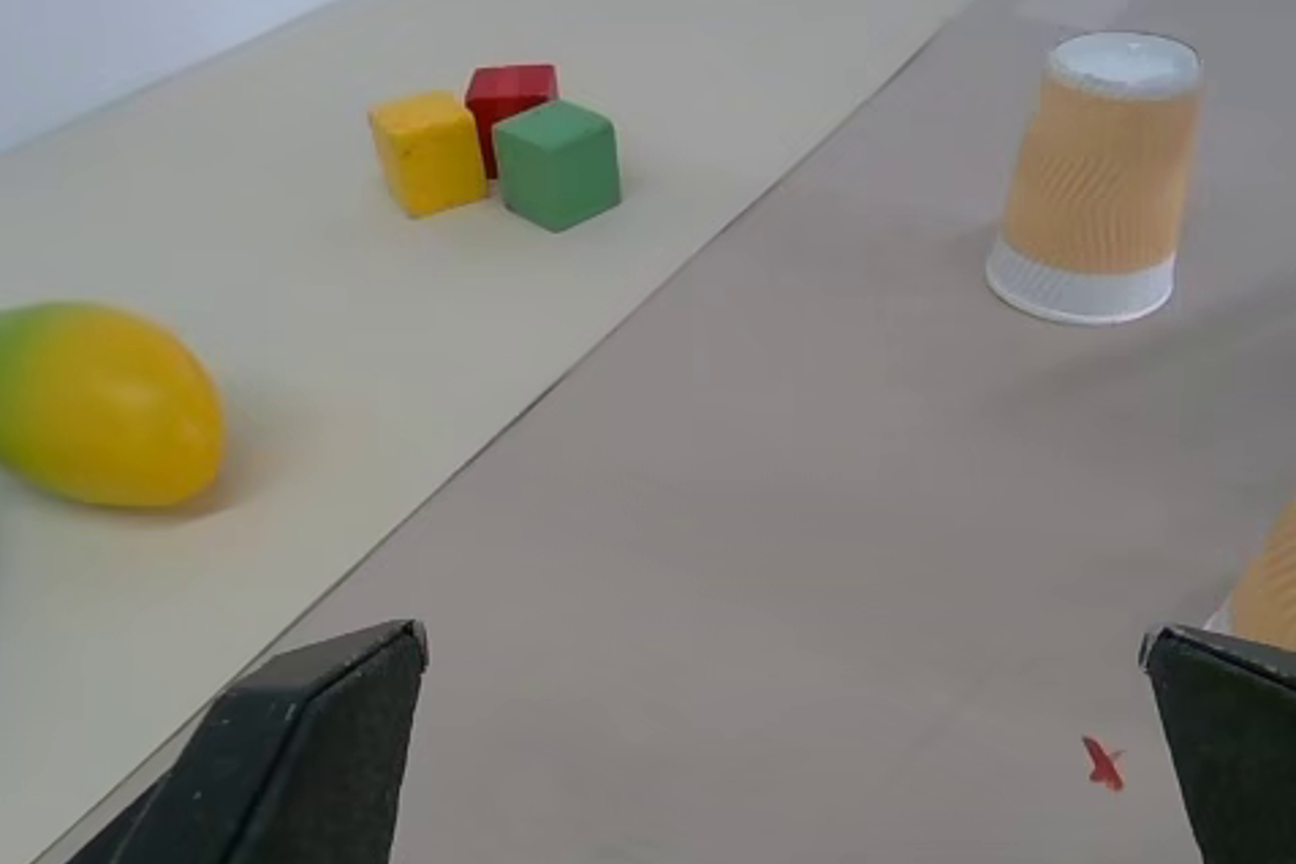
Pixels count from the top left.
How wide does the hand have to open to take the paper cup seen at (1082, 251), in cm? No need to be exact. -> 6 cm or so.
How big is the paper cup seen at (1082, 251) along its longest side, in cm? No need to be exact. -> Roughly 10 cm.
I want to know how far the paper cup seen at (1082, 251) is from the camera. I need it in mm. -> Roughly 397 mm.
